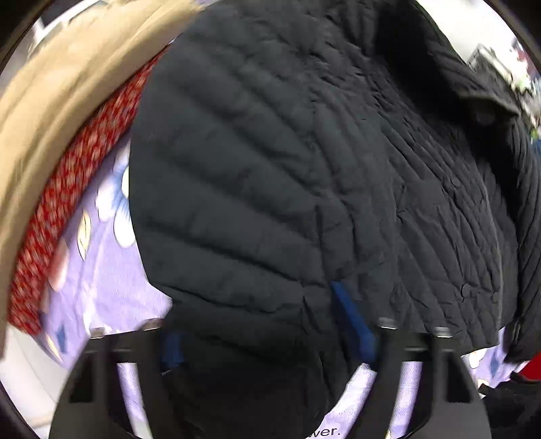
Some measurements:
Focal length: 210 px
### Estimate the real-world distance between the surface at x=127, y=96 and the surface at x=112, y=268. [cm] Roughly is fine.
About 20cm

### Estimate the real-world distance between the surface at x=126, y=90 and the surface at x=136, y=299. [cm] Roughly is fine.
About 24cm

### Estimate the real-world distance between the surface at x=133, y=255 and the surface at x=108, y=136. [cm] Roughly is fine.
About 15cm

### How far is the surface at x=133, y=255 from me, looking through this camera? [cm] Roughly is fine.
About 15cm

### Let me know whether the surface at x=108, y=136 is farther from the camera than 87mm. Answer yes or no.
Yes

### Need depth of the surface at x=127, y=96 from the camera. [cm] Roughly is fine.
About 17cm

